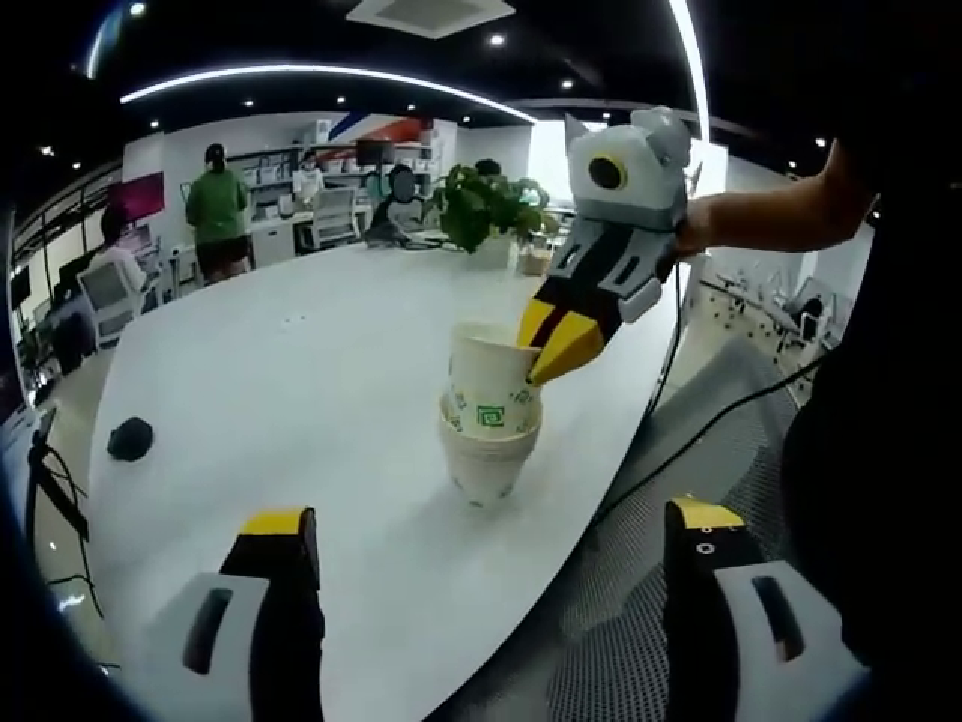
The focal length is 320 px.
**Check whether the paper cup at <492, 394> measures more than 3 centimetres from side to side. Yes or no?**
Yes.

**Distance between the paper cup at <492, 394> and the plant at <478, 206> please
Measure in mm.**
714 millimetres.

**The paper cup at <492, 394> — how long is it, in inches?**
3.1 inches.

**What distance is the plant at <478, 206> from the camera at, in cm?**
76.2 centimetres.

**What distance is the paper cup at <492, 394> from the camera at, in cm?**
18.7 centimetres.

